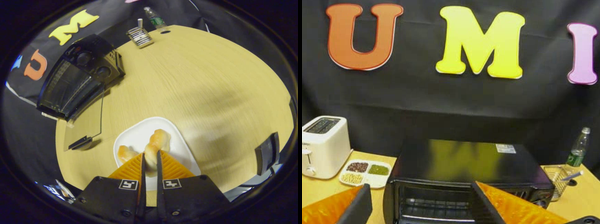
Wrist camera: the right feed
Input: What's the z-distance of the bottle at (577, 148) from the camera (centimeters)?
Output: 70.6
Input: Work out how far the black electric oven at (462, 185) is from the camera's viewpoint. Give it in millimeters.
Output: 389
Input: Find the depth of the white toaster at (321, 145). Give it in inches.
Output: 21.1
